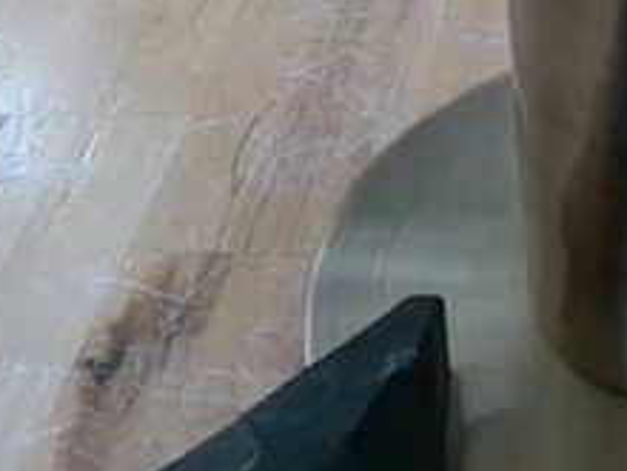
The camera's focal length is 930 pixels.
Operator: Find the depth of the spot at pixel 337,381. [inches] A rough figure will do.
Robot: I'd estimate 3 inches.
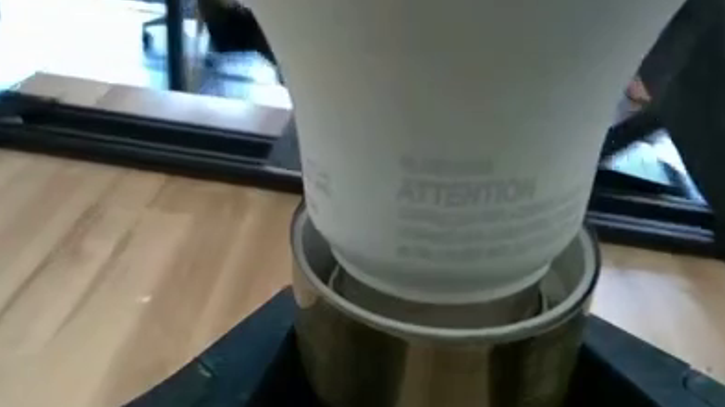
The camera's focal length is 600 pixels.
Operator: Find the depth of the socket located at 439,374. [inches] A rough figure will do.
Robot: I'd estimate 3 inches.
